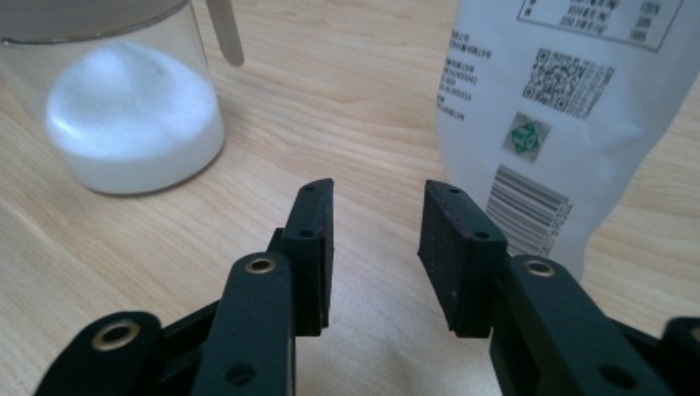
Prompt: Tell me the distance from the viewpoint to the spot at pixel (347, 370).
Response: Maybe 4.7 inches.

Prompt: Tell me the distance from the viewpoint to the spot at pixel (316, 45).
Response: Maybe 11.6 inches.

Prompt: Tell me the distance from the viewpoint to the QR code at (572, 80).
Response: Maybe 4.0 inches.

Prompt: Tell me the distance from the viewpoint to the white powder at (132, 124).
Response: Maybe 5.2 inches.

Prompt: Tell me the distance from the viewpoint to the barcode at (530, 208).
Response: Maybe 4.8 inches.

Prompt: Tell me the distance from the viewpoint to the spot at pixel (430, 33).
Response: Maybe 12.5 inches.

